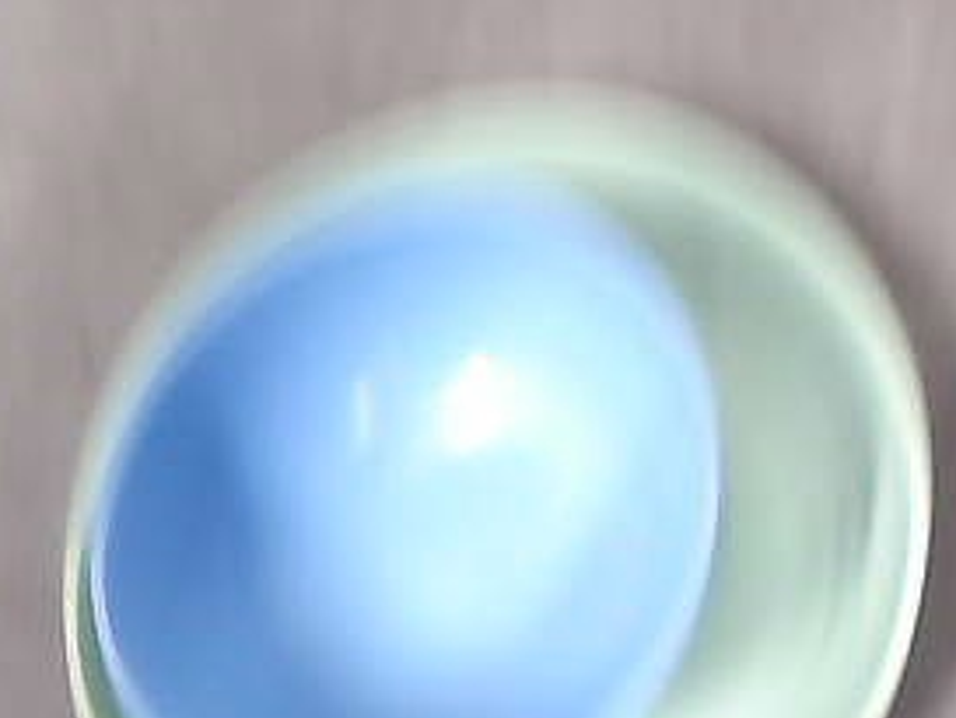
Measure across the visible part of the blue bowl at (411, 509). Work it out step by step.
Physical span ≈ 13.4 cm
Edges: (103, 502), (716, 502)
Span in pixels = 716 − 103 = 613 px
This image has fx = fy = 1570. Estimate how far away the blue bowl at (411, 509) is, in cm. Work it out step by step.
Depth = focal length × physical span ÷ span in pixels = 1570 × 13.4 ÷ 613 = 34.3 cm
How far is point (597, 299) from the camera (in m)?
0.367
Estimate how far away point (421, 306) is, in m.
0.365
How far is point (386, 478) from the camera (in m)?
0.376
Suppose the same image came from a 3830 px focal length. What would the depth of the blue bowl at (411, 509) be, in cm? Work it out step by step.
Depth = focal length × physical span ÷ span in pixels = 3830 × 13.4 ÷ 613 = 83.7 cm
